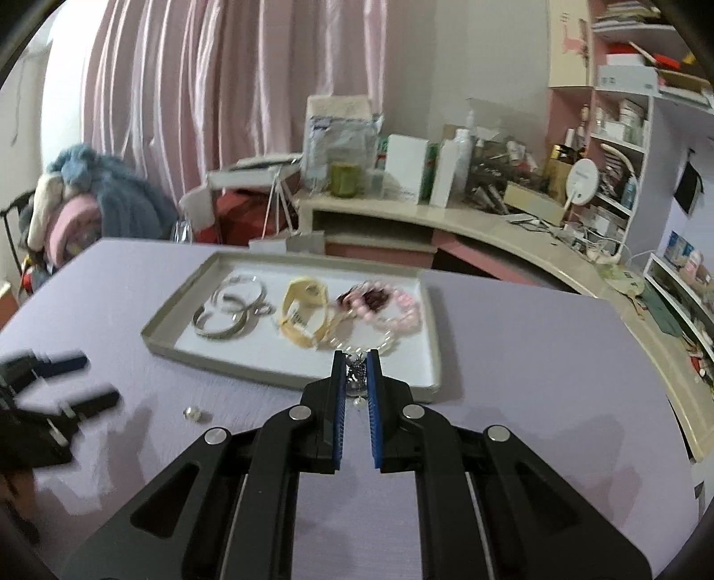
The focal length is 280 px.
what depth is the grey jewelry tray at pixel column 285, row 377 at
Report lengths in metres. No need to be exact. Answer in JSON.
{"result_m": 0.21}
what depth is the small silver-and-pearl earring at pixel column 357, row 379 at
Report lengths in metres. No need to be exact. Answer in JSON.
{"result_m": 0.12}
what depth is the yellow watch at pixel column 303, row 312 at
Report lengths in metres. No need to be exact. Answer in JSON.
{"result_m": 0.31}
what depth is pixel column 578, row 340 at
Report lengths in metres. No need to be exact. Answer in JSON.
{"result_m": 0.29}
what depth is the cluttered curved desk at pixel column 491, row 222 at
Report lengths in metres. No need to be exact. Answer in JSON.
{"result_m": 0.69}
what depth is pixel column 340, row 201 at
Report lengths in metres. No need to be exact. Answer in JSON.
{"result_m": 0.69}
